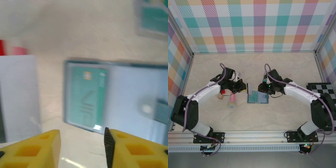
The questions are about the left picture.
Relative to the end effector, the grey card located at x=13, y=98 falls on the left.
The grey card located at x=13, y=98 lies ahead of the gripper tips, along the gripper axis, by 4.1 centimetres.
